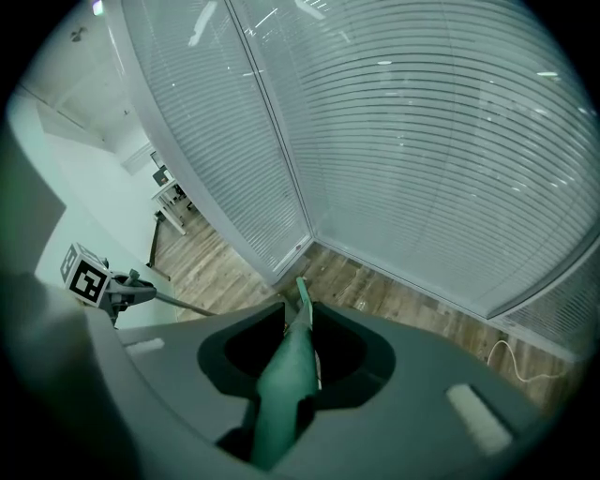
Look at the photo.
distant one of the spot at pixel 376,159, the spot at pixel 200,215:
The spot at pixel 200,215
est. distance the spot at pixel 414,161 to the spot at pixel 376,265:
62 centimetres
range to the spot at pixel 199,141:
38 centimetres
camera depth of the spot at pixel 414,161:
32 centimetres
